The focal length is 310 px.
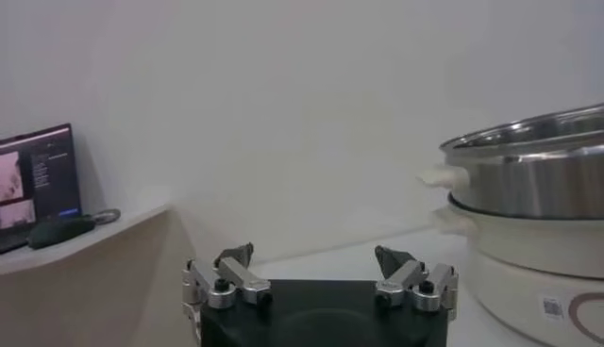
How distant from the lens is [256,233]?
77.1 centimetres

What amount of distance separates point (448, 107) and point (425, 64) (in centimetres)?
10.8

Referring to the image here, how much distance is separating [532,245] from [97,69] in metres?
0.931

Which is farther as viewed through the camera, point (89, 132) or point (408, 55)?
point (89, 132)

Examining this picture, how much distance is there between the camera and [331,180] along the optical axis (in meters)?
0.731

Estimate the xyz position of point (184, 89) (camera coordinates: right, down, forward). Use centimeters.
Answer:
(-28.3, -21.5, 74.6)

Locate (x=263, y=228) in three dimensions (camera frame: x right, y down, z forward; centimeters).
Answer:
(-9.4, 12.3, 76.6)

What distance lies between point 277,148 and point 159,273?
462 mm

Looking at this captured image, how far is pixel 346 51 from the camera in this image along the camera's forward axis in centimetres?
69.1

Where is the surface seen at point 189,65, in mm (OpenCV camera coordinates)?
(-269, -269, 738)

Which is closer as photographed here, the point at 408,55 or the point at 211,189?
the point at 408,55

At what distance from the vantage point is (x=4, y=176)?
2.621ft

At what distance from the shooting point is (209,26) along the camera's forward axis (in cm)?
72.1

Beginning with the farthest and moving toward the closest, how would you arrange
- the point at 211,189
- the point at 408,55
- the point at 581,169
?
the point at 211,189, the point at 408,55, the point at 581,169

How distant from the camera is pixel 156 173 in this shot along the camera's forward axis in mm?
784

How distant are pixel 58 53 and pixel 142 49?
22.8 centimetres

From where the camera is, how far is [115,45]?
75.4 centimetres

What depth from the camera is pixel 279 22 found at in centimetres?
70.0

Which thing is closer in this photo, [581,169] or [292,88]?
[581,169]

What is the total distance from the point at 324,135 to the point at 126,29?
54.1 centimetres

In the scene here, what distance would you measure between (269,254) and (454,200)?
495 millimetres

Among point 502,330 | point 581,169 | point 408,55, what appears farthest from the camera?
point 408,55

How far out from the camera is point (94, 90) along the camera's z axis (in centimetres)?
77.6
